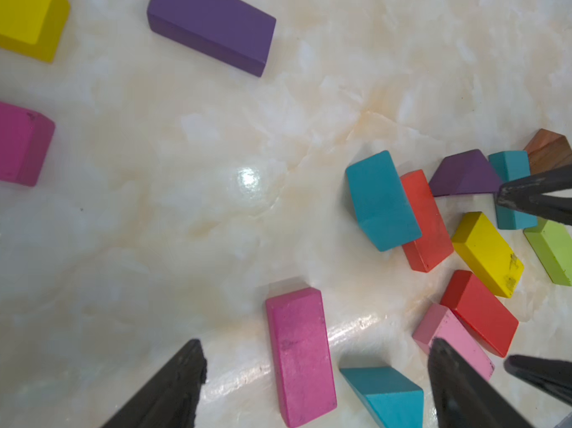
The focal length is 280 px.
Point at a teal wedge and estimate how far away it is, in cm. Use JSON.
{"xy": [389, 400], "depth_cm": 14.8}
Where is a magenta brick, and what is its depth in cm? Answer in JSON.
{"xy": [300, 356], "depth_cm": 14.7}
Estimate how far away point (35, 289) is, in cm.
12.1
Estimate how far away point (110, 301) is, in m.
0.130
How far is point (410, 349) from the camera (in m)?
0.191
